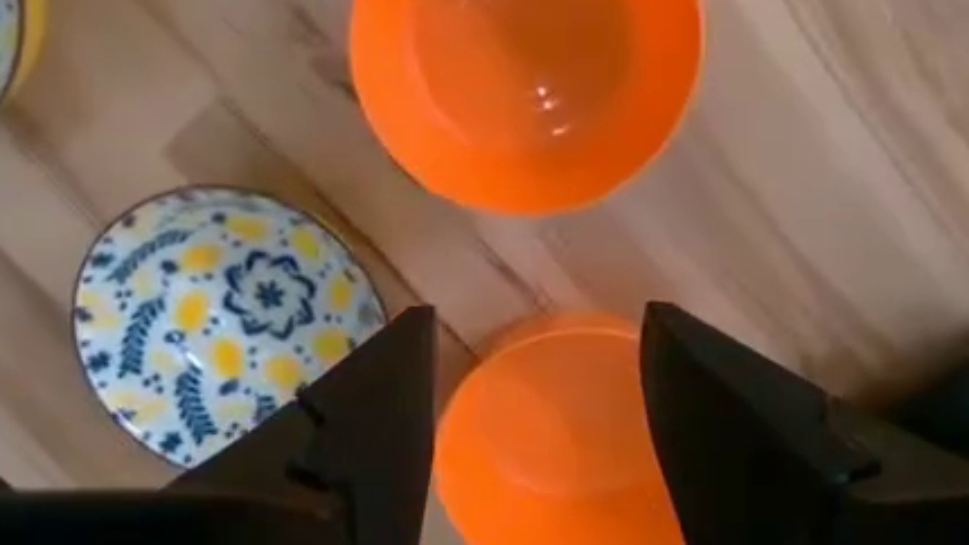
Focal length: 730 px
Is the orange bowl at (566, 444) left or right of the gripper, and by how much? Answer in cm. Right: 2.9 centimetres
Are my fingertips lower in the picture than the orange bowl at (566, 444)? No
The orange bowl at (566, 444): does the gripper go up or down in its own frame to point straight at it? Down
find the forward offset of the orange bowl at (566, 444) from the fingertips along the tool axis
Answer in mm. Approx. 181 millimetres
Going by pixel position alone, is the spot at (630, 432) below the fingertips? Yes
